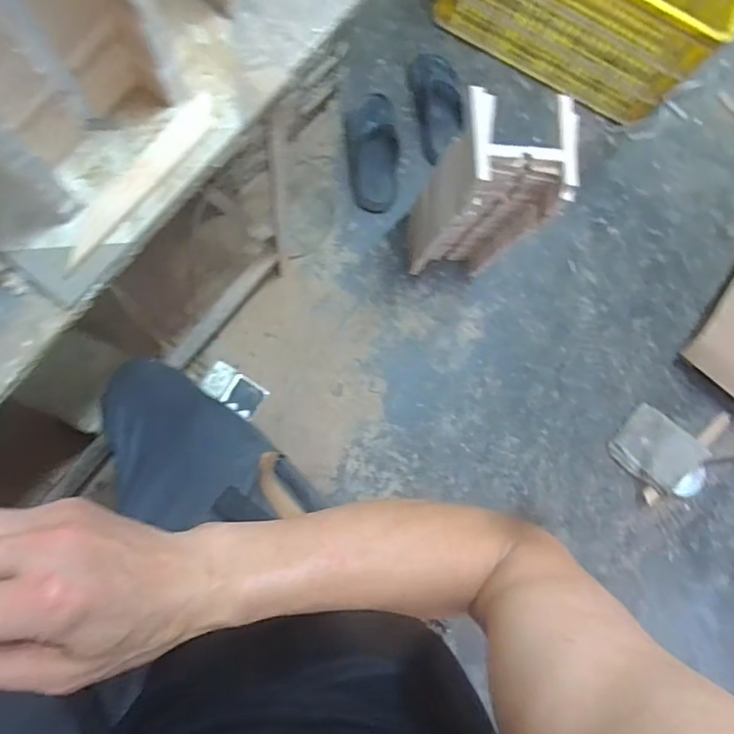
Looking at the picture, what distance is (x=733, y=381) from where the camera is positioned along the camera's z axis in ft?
4.068

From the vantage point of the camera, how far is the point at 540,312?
4.112ft

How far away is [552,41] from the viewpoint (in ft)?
4.037

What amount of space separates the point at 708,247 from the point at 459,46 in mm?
821

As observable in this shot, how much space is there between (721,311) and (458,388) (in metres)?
0.651

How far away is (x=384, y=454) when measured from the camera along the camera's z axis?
3.763 ft

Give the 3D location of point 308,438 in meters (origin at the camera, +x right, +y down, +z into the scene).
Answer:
(-0.126, 0.155, 1.141)

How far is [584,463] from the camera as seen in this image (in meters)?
1.214

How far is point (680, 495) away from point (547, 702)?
111.0 centimetres

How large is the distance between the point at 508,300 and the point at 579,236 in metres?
0.244

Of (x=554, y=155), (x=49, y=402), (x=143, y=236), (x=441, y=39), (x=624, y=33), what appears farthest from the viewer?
(x=441, y=39)

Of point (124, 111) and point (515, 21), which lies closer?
point (124, 111)

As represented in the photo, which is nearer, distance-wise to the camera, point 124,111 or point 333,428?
point 124,111

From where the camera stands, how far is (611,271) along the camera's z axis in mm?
1287

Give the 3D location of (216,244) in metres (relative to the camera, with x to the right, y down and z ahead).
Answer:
(-0.315, -0.256, 1.110)

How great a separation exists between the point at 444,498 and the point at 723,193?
1.062 m

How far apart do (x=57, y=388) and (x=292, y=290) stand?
1.614ft

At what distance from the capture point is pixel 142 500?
1.811ft

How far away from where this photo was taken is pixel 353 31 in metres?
1.229

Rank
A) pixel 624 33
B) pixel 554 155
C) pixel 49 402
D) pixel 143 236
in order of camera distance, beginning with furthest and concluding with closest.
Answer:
pixel 624 33 > pixel 49 402 > pixel 554 155 > pixel 143 236

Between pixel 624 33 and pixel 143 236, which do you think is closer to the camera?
pixel 143 236

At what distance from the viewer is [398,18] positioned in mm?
1249

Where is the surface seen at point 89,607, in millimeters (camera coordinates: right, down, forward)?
(-131, 113, 249)
